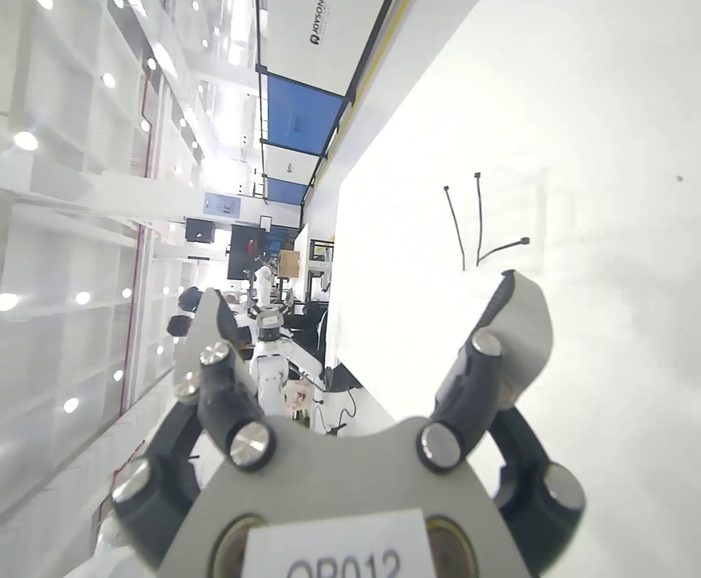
the depth at point 149,373 in feet? A rough figure will do.
approx. 18 feet
Which of point 492,317 and point 483,417 is at the greater distance from the camera?
point 492,317
Which of point 261,129 or point 200,56 is the shorter distance from the camera?
point 261,129
Tell me how far into the scene point 199,71 sits, measured from the camera. Give it in feet. A rough figure will do.
approx. 15 feet
For the log: distance between point 483,417 and point 227,173 in feet? A rough figure will do.
approx. 21 feet
Depth estimate for point 227,173, please. Give it in feet. A rough figure will do.
approx. 18 feet
